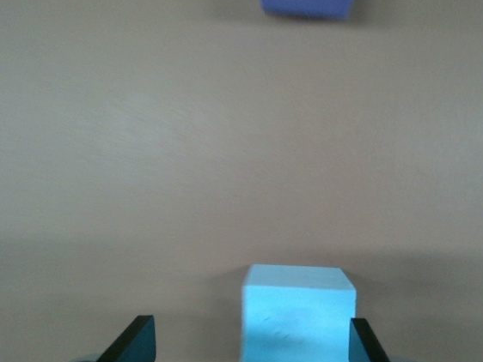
Q: So if I just push forward from here, do I pass within 2 inches of the blue block seen at (297, 328)? True or false?
A: True
